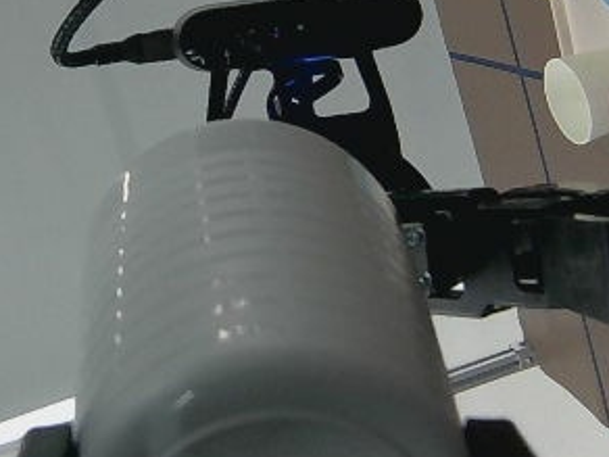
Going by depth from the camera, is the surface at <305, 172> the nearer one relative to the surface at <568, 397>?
Yes
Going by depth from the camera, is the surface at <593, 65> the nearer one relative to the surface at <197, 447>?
No
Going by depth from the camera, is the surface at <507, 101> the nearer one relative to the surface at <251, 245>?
No
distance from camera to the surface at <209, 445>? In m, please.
0.122 metres
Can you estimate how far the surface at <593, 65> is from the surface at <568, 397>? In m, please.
0.711 metres
